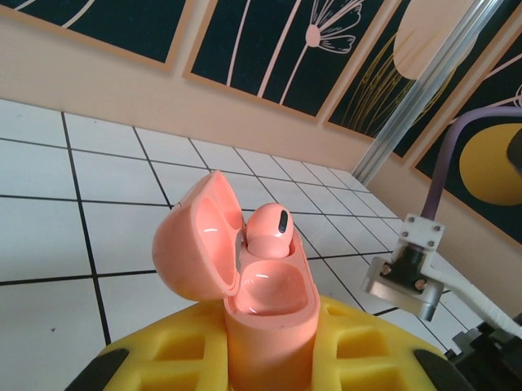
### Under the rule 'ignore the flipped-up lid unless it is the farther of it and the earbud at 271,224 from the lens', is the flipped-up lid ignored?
yes

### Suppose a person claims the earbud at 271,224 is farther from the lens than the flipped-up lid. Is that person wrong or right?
right

